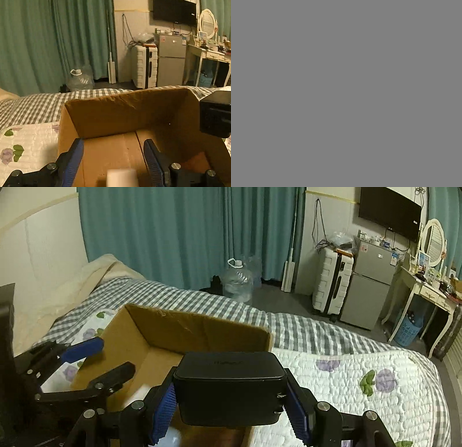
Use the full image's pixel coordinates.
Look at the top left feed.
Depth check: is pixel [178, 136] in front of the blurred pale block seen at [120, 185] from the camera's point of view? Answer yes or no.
no
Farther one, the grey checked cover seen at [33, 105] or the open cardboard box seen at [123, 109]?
The more distant is the grey checked cover.
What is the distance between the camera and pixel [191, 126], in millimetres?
207 mm or so.
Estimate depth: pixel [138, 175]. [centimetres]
It's roughly 19.1 cm from the lens.
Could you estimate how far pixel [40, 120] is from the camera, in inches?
Approximately 11.6 in.
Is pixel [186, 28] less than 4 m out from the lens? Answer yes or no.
yes
